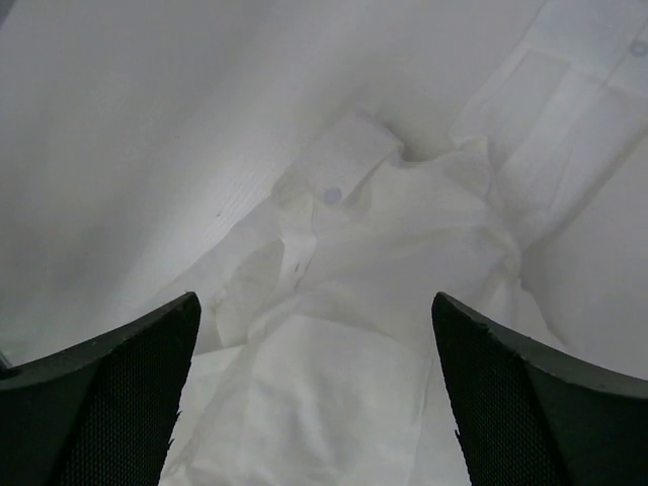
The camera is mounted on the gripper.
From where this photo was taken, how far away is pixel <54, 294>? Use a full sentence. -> Looking through the camera, pixel <54, 294> is about 40.2 centimeters away.
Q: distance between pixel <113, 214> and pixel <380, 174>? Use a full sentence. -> Going straight from pixel <113, 214> to pixel <380, 174> covers 26.0 centimeters.
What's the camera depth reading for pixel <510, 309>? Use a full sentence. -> The depth of pixel <510, 309> is 28.7 centimeters.
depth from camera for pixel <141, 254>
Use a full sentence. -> Pixel <141, 254> appears at a camera distance of 37.5 centimeters.
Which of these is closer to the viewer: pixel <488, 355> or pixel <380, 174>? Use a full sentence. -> Comparing how far pixel <488, 355> and pixel <380, 174> are from the camera, the nearer is pixel <488, 355>.
